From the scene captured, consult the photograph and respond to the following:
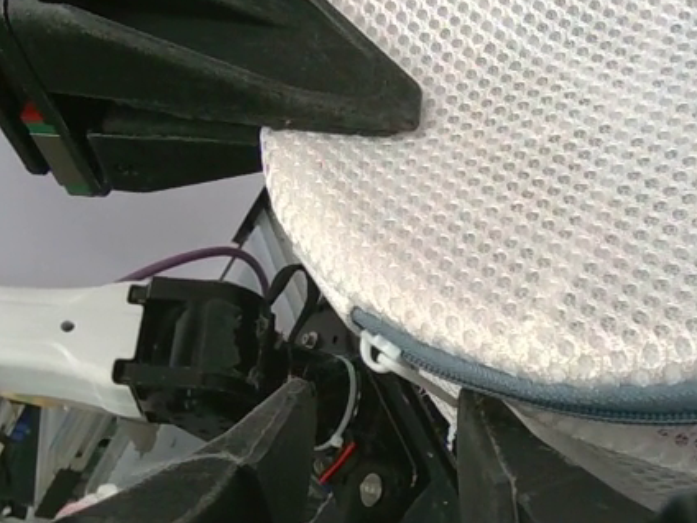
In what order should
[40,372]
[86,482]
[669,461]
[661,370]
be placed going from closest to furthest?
[661,370], [669,461], [40,372], [86,482]

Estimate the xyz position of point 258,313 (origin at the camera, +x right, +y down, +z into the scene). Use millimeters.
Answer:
(-51, 31, 425)

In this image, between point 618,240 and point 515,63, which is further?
point 515,63

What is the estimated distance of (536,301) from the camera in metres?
0.120

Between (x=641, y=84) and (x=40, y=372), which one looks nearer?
(x=641, y=84)

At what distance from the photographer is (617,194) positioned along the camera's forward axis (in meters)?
0.130

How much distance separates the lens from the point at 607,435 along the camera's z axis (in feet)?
0.413

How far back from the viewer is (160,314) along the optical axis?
40.4 centimetres

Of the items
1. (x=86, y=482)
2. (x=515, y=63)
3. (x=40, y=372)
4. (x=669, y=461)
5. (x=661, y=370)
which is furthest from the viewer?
(x=86, y=482)

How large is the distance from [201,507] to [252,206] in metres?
0.665

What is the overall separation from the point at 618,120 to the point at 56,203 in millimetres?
611

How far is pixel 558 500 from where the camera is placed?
0.255ft

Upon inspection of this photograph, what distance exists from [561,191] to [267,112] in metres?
0.064

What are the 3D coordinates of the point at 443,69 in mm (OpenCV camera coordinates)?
(22, -44, 165)

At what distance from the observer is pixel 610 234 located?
4.91 inches

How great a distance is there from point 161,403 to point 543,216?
307 millimetres

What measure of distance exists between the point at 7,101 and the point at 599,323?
0.137m

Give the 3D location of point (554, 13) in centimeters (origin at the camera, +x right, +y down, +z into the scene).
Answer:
(4.8, -5.7, 16.4)

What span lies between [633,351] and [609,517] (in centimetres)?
4.3

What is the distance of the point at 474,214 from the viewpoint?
0.454 ft

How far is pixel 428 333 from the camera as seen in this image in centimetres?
12.4

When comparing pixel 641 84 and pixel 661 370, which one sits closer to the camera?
pixel 661 370

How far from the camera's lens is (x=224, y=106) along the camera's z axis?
0.515 feet
